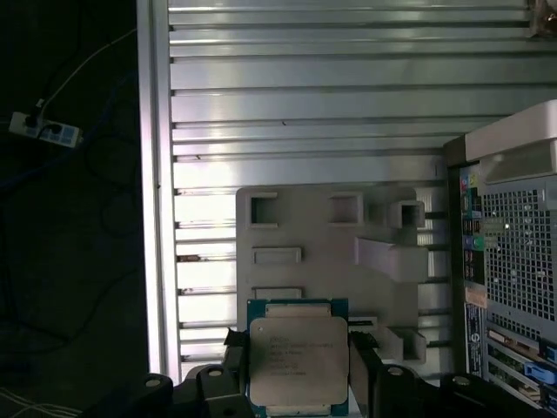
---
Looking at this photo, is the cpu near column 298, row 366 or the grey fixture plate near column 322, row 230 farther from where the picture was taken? the grey fixture plate
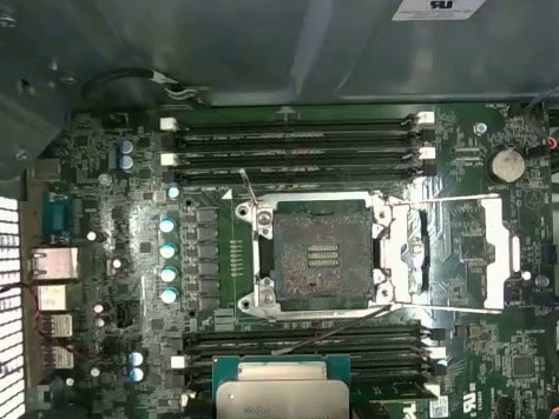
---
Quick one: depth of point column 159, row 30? approximately 180 mm
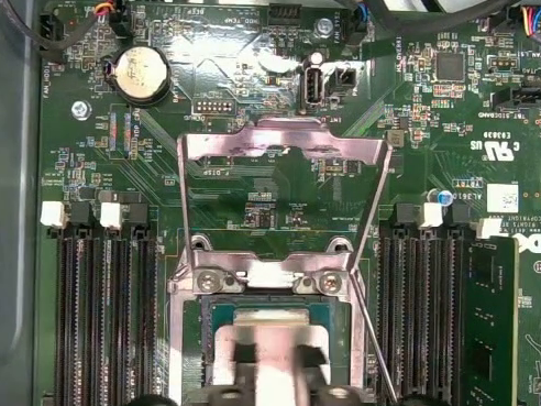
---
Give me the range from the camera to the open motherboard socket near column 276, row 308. approximately 167 mm
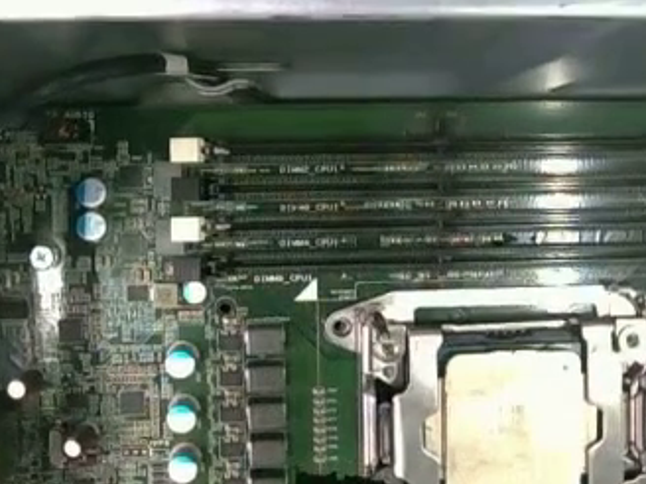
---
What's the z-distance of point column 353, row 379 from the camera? approximately 227 mm
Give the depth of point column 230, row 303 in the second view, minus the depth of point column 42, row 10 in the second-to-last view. 112 mm
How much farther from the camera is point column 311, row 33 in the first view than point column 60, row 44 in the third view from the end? 236 mm
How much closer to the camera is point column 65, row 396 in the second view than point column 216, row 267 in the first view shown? 152 mm
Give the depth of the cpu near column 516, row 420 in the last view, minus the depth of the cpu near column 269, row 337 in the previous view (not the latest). 74 mm
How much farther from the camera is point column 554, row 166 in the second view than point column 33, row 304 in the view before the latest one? 143 mm
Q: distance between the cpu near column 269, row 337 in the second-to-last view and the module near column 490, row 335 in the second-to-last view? approximately 79 mm
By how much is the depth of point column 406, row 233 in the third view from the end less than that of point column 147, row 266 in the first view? 120 mm
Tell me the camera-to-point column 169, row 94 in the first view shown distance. approximately 411 mm
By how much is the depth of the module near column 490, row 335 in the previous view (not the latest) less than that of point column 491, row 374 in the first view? 225 mm
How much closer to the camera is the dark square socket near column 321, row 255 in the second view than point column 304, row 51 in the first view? 140 mm
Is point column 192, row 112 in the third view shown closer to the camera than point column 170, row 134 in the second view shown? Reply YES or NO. YES
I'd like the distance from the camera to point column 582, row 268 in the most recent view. approximately 229 mm
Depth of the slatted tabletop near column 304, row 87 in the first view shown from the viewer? approximately 419 mm
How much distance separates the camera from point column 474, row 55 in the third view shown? approximately 181 mm
